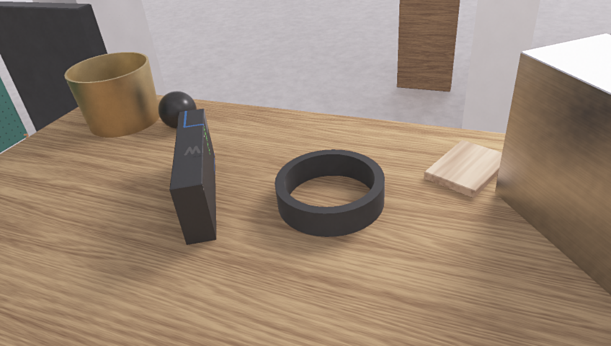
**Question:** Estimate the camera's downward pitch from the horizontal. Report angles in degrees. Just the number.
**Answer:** 34

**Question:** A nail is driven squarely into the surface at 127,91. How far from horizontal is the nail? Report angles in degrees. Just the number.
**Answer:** 3

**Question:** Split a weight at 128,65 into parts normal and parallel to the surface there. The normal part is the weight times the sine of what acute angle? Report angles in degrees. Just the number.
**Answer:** 3

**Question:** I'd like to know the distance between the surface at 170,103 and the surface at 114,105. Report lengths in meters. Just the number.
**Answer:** 0.062

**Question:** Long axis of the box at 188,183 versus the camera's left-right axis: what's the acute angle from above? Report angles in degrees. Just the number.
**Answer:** 80

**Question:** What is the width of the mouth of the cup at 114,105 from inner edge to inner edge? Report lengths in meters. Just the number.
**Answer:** 0.088

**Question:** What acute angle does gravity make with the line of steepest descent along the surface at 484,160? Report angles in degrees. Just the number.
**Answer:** 90

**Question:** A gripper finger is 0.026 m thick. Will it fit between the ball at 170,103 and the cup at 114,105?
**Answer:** no

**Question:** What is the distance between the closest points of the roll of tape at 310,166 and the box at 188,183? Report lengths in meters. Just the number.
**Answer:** 0.053

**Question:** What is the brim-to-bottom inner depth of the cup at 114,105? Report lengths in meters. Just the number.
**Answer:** 0.066

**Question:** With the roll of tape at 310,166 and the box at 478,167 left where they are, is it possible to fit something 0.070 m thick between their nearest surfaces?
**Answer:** no

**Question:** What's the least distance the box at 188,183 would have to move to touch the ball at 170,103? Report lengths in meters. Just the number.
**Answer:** 0.061

